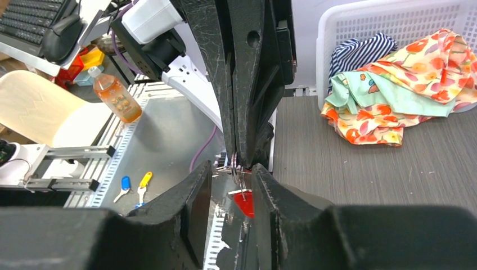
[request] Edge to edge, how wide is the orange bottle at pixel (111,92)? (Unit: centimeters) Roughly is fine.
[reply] 8 centimeters
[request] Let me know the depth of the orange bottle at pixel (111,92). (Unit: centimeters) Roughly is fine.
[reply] 72 centimeters
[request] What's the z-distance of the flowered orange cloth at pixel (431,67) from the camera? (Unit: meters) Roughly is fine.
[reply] 0.51 meters
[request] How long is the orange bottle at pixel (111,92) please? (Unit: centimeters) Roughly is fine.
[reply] 20 centimeters
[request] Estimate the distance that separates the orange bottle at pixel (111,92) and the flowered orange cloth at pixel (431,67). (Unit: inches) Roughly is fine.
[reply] 32 inches
